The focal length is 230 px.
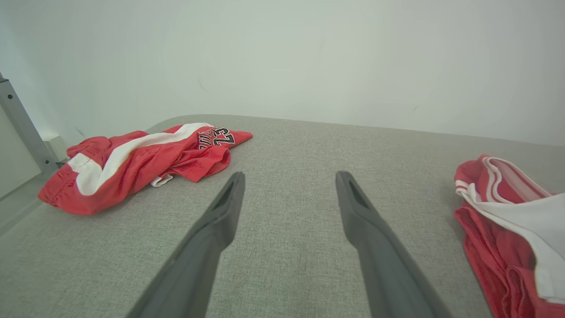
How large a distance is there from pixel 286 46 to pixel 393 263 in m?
0.578

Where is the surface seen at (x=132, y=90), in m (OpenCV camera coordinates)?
(-0.427, -0.197, 0.653)

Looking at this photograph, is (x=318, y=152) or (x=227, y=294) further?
(x=318, y=152)

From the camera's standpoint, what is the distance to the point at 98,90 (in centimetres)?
66.6

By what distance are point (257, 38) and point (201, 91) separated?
20.6cm

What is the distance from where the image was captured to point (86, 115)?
711mm

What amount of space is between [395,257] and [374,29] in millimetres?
583

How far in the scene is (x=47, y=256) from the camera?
19.8cm

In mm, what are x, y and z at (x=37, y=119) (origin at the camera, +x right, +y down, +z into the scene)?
(-823, -134, 736)

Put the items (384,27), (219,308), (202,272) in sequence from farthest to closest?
(384,27)
(219,308)
(202,272)

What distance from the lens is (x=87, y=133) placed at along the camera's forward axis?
74.5cm

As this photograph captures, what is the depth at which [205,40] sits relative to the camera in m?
0.570

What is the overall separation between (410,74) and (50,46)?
3.191 ft

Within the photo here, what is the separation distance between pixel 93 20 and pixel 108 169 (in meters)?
0.577

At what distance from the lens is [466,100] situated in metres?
0.560

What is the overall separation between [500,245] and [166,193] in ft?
1.095

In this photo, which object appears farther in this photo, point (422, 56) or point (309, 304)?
point (422, 56)

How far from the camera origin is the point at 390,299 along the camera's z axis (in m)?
0.057

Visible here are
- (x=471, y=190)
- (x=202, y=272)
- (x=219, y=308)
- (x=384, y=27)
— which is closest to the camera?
(x=202, y=272)

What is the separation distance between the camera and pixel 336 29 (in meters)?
0.527

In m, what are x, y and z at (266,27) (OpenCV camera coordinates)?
(-0.038, -0.308, 0.541)

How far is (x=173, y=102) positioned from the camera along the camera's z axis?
0.656 m

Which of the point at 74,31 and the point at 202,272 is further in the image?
the point at 74,31
